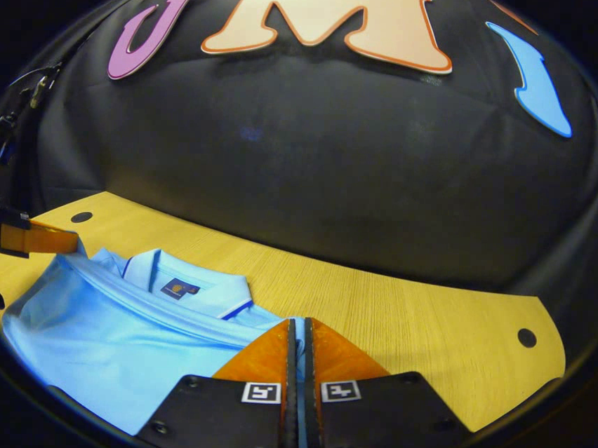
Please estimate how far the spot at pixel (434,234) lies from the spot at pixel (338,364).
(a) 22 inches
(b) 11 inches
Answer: (b) 11 inches
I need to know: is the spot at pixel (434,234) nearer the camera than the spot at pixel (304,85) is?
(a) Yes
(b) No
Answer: (b) No
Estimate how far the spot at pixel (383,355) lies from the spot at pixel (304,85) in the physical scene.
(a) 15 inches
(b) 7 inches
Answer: (a) 15 inches
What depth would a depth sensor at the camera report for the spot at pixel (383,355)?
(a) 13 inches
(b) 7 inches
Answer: (b) 7 inches
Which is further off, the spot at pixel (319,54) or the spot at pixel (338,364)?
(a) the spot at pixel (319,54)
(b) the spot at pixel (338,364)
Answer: (a) the spot at pixel (319,54)
